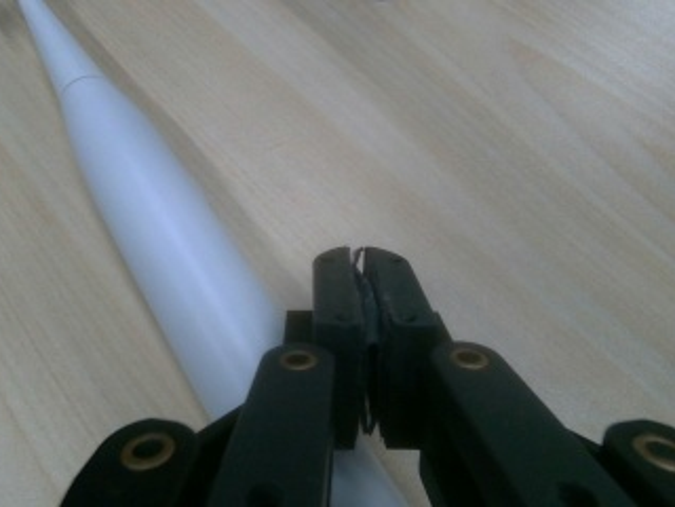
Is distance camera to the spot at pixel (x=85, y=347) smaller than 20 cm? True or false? true
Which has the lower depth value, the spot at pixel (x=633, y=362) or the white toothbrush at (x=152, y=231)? the white toothbrush at (x=152, y=231)
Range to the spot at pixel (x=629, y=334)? 12.3 cm
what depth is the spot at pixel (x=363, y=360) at 7.8 cm
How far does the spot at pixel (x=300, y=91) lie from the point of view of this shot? 14.9 cm
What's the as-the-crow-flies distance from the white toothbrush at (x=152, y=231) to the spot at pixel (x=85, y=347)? 4.6 cm
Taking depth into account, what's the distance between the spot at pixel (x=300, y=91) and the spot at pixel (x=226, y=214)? 4.9 cm
